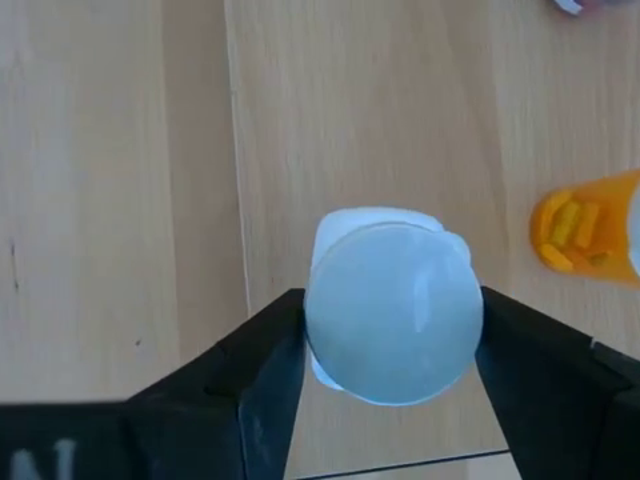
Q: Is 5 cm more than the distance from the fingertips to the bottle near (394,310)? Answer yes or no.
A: Yes.
